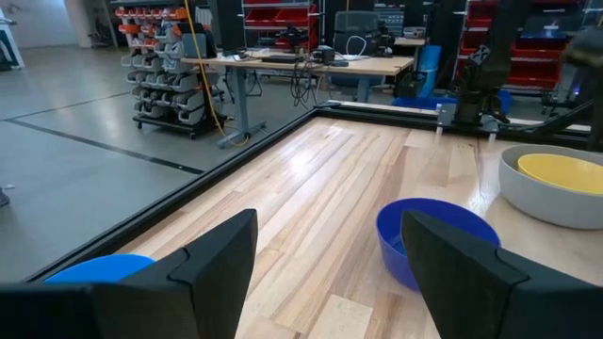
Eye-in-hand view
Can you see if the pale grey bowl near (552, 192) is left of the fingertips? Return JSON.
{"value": false}

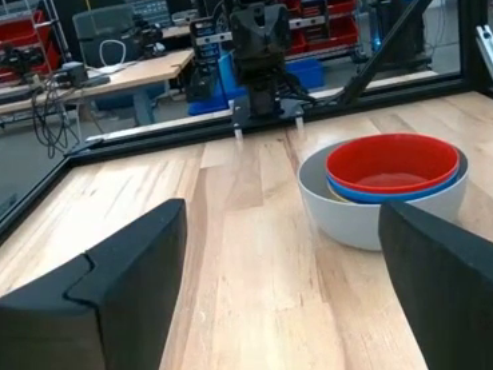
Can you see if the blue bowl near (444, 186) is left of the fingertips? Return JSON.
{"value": false}

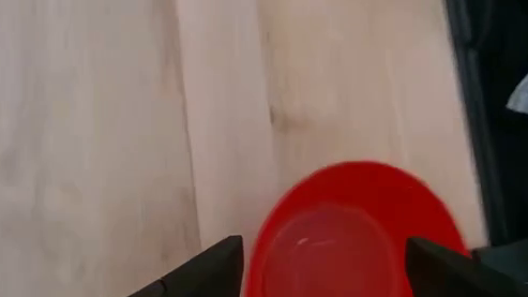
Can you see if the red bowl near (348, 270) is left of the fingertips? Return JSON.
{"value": false}

